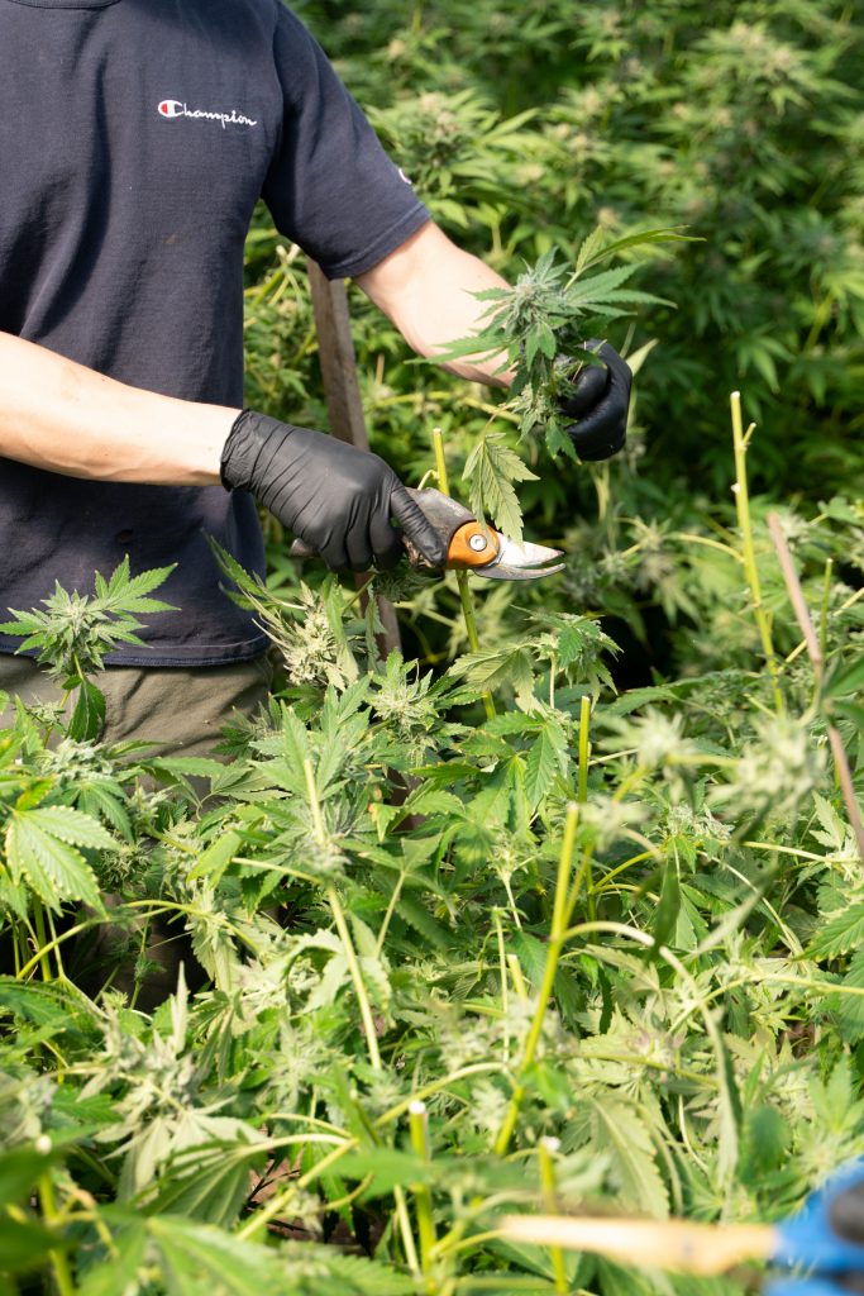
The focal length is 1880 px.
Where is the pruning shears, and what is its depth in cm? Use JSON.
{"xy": [471, 544], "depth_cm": 129.0}
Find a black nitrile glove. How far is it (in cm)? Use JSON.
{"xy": [325, 492], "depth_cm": 133.5}
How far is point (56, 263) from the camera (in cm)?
149.8
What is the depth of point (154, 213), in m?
1.538
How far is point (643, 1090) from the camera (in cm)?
101.9
